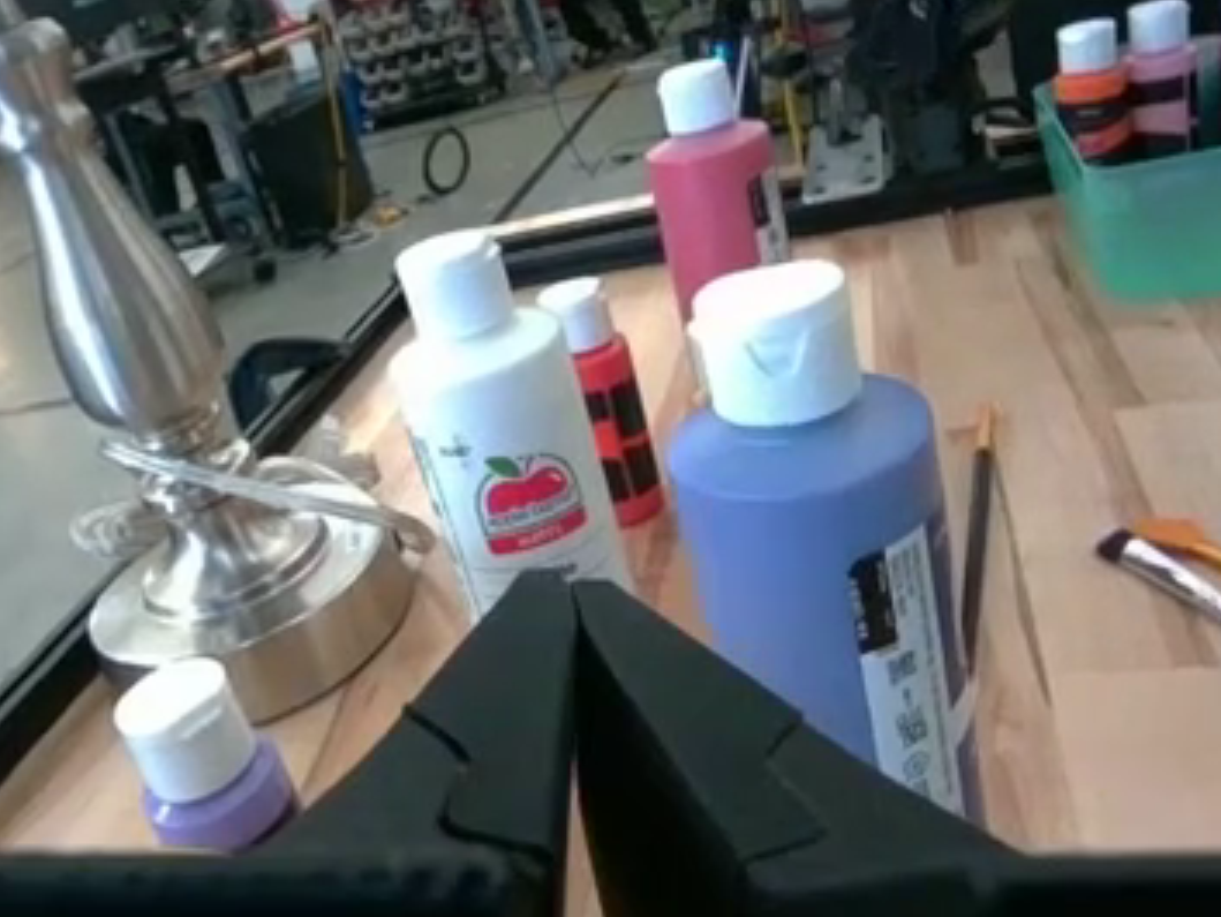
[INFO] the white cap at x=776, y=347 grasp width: 2.7 centimeters.
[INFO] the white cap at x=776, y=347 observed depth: 20.9 centimeters.
